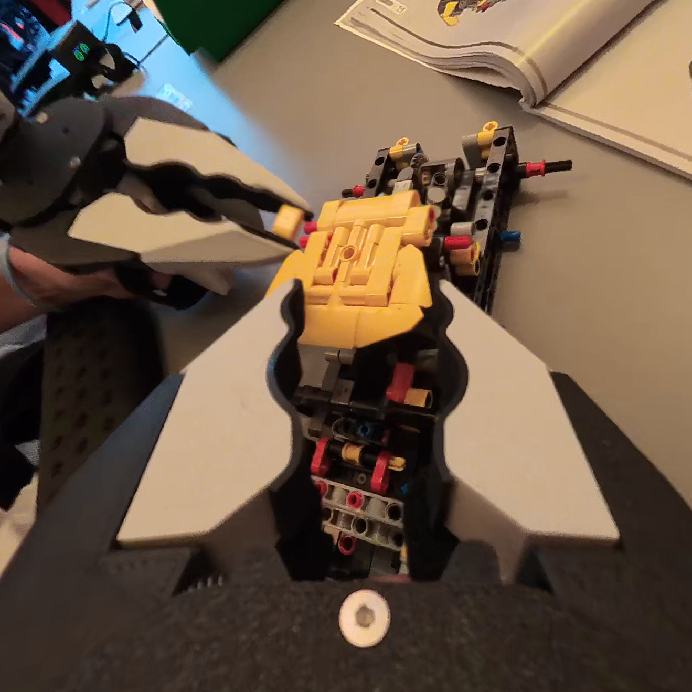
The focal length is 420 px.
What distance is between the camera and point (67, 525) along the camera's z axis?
6.8cm

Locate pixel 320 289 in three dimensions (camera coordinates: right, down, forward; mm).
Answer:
(-8, -21, 150)

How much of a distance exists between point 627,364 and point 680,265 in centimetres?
4.4

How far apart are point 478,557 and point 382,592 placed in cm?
1.5

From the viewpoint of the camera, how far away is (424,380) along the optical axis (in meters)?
0.16

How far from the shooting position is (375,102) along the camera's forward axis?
294 millimetres

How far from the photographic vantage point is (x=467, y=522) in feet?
0.23

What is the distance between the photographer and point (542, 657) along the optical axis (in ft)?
0.15

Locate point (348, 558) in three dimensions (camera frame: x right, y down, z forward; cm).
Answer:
(0.2, 7.8, 16.2)

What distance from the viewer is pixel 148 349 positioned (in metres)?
0.30

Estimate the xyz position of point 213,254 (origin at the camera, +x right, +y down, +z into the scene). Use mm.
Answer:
(-53, -38, 176)

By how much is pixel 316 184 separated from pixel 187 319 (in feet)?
0.43

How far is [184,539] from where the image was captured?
65 mm

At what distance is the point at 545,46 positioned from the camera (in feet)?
0.64

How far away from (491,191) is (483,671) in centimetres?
17.8

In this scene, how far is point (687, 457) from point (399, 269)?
0.11 m

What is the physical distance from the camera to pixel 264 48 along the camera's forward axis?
1.430 ft
